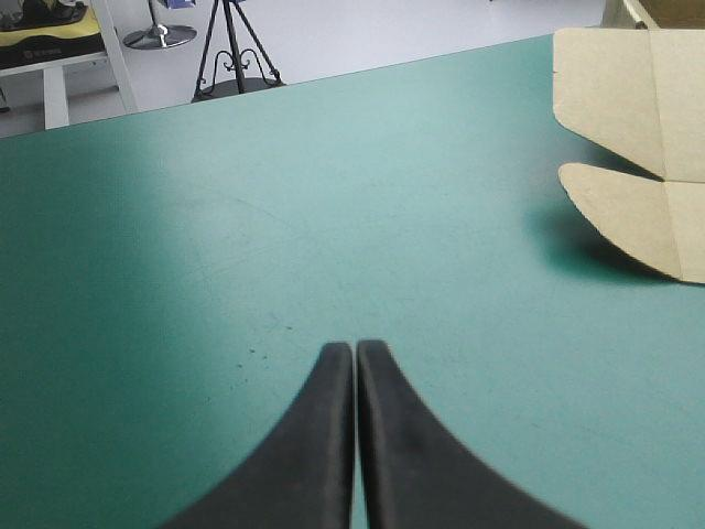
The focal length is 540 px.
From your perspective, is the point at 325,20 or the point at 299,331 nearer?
the point at 299,331

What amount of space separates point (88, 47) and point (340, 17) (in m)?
1.75

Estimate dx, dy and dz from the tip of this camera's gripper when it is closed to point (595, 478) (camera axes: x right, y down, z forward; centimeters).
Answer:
(12.6, 9.3, 16.4)

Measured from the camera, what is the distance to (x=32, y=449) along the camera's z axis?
1.040 feet

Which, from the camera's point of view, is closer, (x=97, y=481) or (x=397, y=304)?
(x=97, y=481)

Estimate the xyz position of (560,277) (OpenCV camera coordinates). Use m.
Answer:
(0.157, 0.030, 0.405)

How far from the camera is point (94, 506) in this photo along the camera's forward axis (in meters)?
0.29

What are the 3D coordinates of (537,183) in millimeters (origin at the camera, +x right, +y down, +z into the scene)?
(175, -50, 507)

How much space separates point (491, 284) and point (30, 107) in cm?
348.4

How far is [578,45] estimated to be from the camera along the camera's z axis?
0.51 m

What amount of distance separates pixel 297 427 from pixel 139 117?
2.187ft

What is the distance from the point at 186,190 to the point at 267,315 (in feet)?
0.67

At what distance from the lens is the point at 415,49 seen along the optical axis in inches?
136.24

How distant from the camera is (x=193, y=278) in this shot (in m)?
0.43

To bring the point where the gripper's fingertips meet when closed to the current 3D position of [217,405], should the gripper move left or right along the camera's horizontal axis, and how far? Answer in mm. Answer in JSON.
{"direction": "left", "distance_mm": 81}

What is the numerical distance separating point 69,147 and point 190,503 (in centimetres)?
47.4

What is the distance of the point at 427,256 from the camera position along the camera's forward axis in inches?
17.02

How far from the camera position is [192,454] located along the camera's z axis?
0.31m

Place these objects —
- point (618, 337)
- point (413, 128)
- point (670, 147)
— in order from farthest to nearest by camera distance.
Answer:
point (413, 128) > point (670, 147) > point (618, 337)

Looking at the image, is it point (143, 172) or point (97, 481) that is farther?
point (143, 172)

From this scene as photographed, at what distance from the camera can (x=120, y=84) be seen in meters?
2.32

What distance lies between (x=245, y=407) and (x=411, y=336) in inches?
4.59

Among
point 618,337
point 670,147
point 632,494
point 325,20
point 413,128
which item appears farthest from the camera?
point 325,20

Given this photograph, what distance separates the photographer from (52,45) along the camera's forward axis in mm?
3345

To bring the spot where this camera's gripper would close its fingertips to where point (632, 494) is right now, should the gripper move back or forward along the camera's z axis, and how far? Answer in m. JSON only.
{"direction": "forward", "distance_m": 0.157}

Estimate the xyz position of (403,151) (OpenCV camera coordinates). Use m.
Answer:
(0.058, -0.090, 0.571)

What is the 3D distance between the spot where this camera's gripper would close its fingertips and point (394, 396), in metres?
0.03
